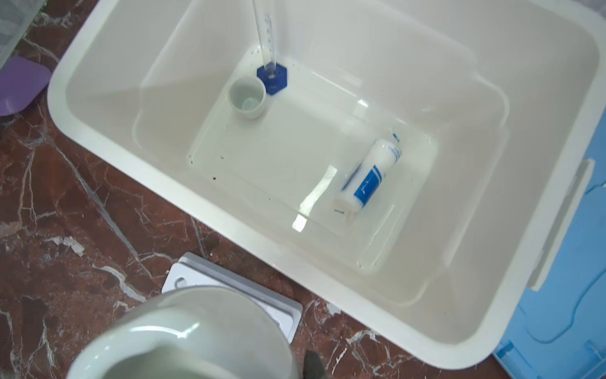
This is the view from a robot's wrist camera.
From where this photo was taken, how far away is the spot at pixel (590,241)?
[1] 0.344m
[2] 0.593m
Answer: [1] 0.344m
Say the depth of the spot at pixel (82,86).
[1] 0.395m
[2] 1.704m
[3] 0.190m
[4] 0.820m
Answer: [3] 0.190m
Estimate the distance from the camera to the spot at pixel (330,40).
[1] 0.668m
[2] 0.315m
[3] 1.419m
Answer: [2] 0.315m
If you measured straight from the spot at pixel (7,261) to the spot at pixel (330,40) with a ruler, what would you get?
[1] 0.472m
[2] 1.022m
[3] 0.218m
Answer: [1] 0.472m
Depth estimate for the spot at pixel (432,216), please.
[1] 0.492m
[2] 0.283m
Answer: [2] 0.283m
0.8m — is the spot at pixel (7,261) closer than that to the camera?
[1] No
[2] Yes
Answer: [2] Yes
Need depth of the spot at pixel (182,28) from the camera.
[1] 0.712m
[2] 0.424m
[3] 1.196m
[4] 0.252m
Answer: [4] 0.252m
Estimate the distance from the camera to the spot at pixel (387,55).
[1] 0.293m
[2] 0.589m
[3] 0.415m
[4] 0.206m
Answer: [1] 0.293m
